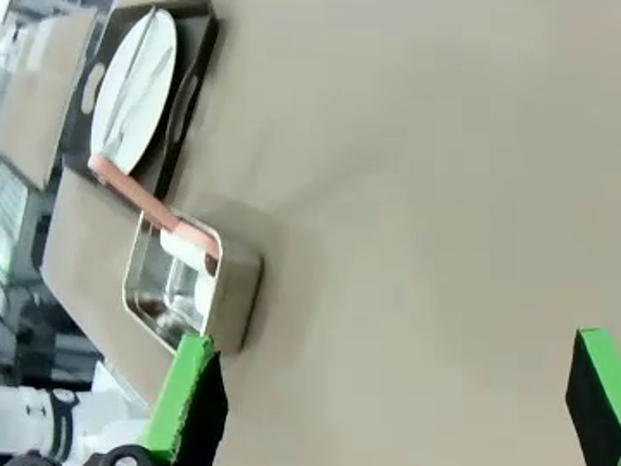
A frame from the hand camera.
Which is closest to the camera between point <513, 430> and point <59, 159>?
Answer:
It looks like point <513, 430> is nearer.
Find the distance between point <582, 299> and the camera.
Answer:
I'd estimate 35.3 cm.
Estimate the distance that separates point <59, 159> and point <233, 195>.
Answer:
133.3 cm
What is the depth value of point <30, 226>?
Answer:
Depth: 191.3 cm.
how far away is point <338, 33> from the camera in this shot
Answer:
Roughly 57.0 cm from the viewpoint.
How far does the camera sit from point <233, 195>?
Answer:
Depth: 65.3 cm.
